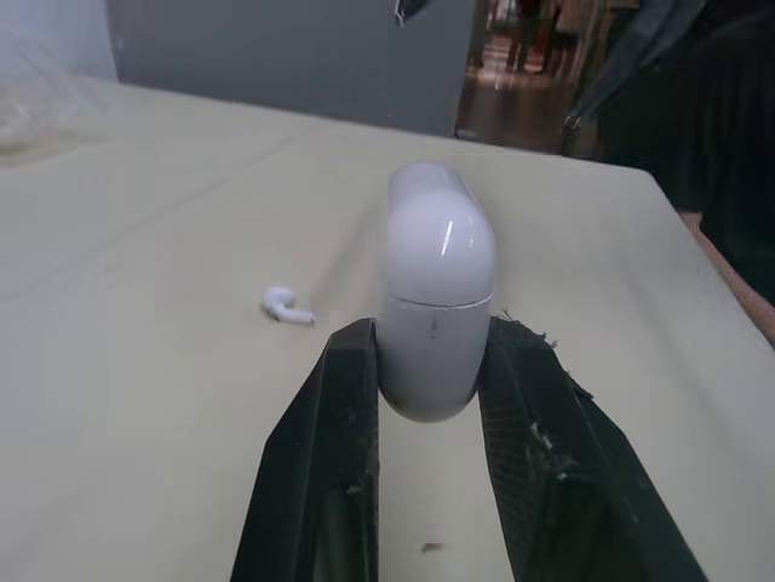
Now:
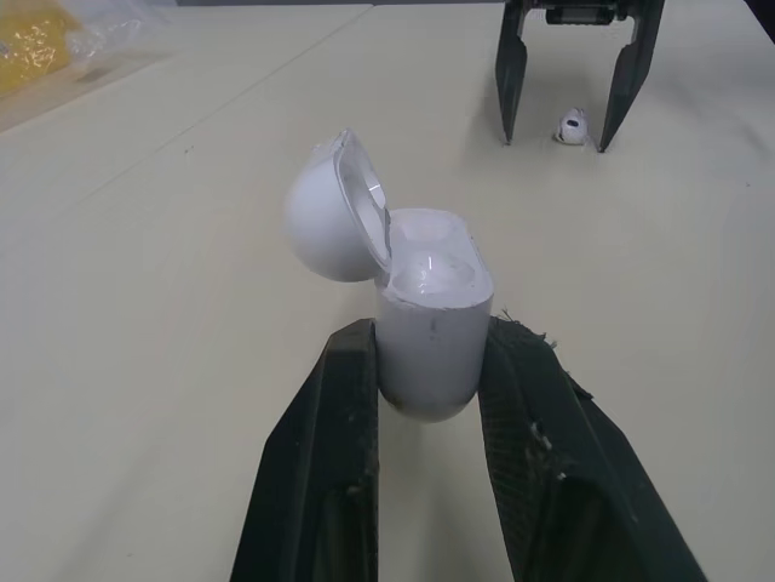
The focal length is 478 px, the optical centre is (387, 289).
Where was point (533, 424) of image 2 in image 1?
on the gripper
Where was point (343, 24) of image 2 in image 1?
[294, 133]
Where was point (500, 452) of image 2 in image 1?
on the gripper
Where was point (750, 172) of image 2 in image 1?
[695, 351]
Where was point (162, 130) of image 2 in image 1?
[86, 233]
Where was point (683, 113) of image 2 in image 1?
[626, 277]
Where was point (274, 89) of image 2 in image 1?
[220, 198]
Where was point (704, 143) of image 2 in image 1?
[650, 313]
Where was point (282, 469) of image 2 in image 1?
on the gripper
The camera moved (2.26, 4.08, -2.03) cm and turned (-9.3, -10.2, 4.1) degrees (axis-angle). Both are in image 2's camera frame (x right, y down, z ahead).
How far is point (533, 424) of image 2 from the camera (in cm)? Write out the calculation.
In image 1: it moves with the camera, so can't triangulate
Estimated depth: about 6.3 cm
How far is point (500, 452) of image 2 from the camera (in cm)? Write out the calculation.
In image 1: it moves with the camera, so can't triangulate
Estimated depth: about 7.3 cm
